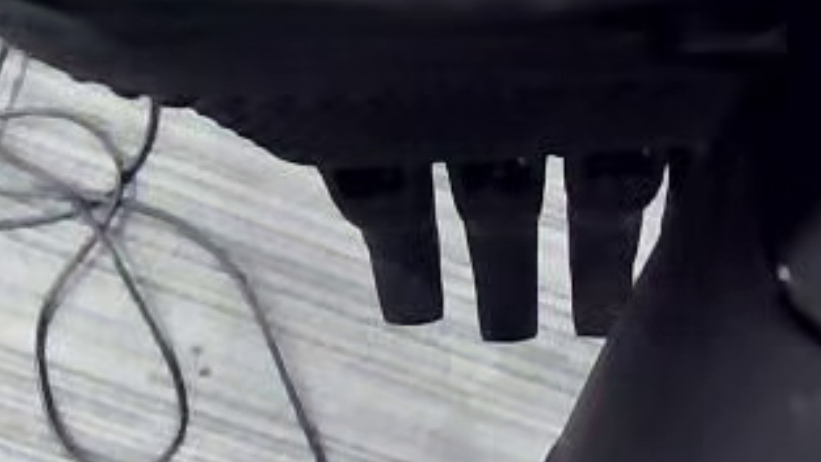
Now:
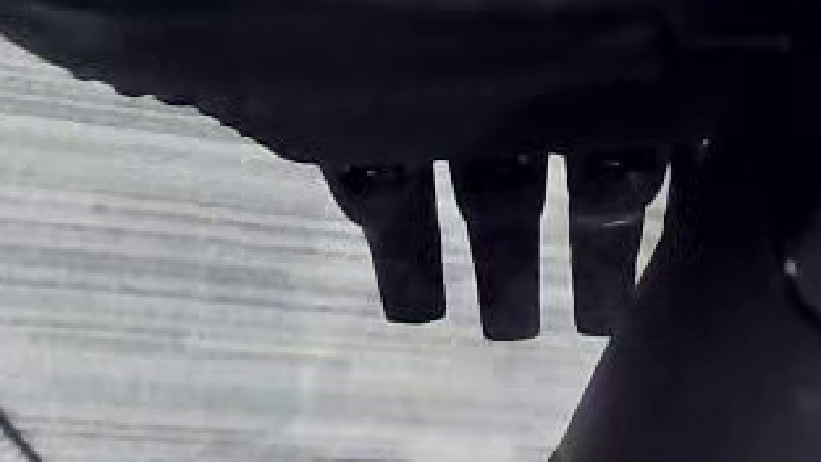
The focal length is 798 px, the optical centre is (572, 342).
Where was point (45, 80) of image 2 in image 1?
hidden
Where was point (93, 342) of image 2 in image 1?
[392, 381]
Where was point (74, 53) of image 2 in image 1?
on the gripper
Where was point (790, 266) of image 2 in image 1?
on the gripper
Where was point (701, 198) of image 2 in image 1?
on the gripper
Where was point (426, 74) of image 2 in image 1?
on the gripper
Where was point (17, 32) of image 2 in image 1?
on the gripper
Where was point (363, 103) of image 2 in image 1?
on the gripper
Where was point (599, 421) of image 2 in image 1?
on the gripper
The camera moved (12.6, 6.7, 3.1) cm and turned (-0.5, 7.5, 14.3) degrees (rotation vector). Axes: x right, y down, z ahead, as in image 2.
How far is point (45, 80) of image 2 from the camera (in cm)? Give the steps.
In image 1: hidden, so can't triangulate
Estimated depth: about 55.3 cm
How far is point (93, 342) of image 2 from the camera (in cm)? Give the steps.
In image 1: (392, 381)
Lens distortion: small
With the camera's turn undone = (392, 381) rotated by (0.5, -7.5, -14.3) degrees = (295, 434)
Disparity in x = 295 - 93 = 202 px
Pixels from centre = 295 - 572 = -277 px
Depth = (focal length * move right - pixels from centre * move ahead) / disparity = (798 * 12.6 - (-277) * 3.1) / 202 = (10054.8 - (-858.7)) / 202 = 10913.5 / 202 = 54.0 cm
